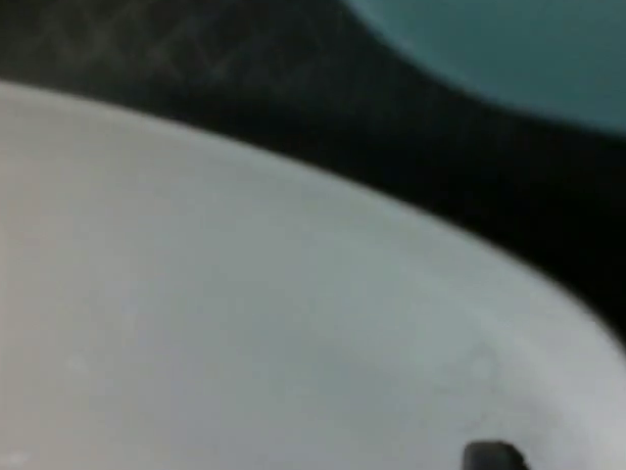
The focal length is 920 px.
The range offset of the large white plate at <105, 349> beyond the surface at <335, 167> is 0.04 m.
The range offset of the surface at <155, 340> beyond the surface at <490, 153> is 0.05 m.
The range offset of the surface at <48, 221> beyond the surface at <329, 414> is 0.03 m.
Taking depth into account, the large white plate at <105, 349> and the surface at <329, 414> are 0.06 m apart.
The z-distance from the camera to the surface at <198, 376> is 0.19 m.
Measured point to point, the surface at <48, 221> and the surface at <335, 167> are 0.07 m apart.
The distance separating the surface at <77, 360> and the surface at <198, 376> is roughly 0.03 m.
